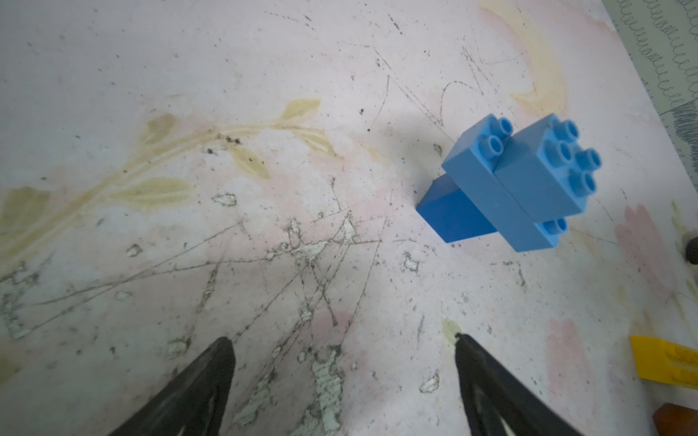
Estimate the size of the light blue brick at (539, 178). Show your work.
True span ≈ 3.5 cm
Endpoints: (515, 198), (580, 147)
Apparent span = sqrt((580 - 515)^2 + (198 - 147)^2) = 83 px
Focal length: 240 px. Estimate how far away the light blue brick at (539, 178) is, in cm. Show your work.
Distance from the camera = focal length * true span / apparent span = 240 * 3.5 / 83 = 10.1 cm
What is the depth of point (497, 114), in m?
0.231
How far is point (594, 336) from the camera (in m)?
0.202
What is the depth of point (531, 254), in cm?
19.8
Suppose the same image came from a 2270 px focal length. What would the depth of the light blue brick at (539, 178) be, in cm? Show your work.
Distance from the camera = focal length * true span / apparent span = 2270 * 3.5 / 83 = 95.7 cm
